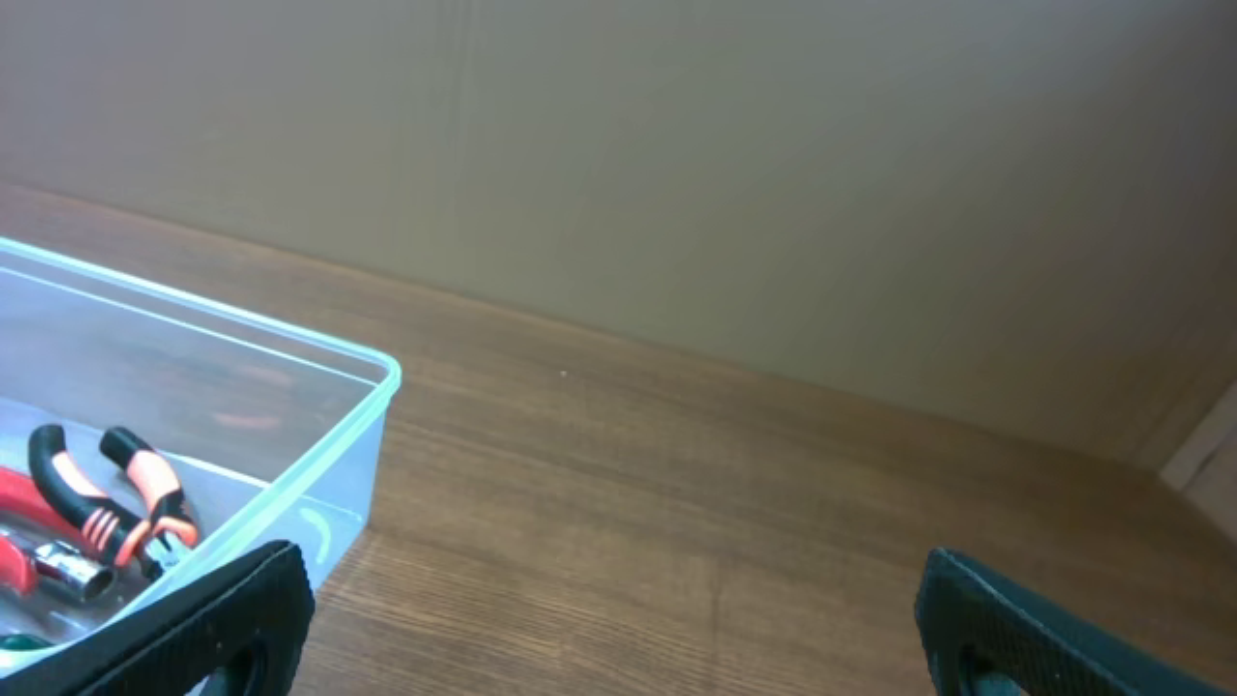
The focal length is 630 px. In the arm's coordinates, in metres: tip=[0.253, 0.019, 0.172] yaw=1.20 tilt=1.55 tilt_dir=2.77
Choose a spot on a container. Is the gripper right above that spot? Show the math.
Container: at (370, 414)
Where the gripper would land: below the picture
Error right in the picture ≈ -0.087 m
Error up in the picture ≈ 0.156 m
Picture right, in the arm's axes = (cos(yaw), sin(yaw)) = (cos(1.20), sin(1.20)) = (0.362, 0.932)
Picture up, in the arm's axes = (-sin(yaw), cos(yaw)) = (-0.932, 0.362)
Move = error right × picture right + error up × picture up = -0.087 × (0.362, 0.932) + 0.156 × (-0.932, 0.362) = (-0.177, -0.025) m
Target = tip + move = (0.253, 0.019) + (-0.177, -0.025) = (0.076, -0.006) m
Distance to move = √((-0.177)² + (-0.025)²) = 0.179 m
Lined up (within 0.02 m)? 0.179 ≥ 0.02, so no
